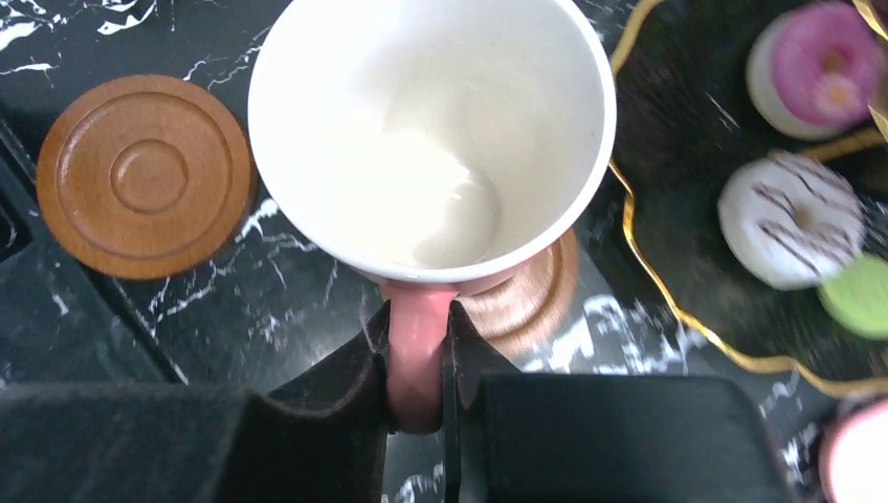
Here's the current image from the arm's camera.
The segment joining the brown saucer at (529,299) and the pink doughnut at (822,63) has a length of 19.6 cm.
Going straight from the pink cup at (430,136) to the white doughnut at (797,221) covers 20.5 cm.
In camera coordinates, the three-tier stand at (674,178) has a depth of 26.4 cm.
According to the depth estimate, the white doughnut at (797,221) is 23.3 cm from the camera.
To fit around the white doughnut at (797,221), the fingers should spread 6.9 cm.
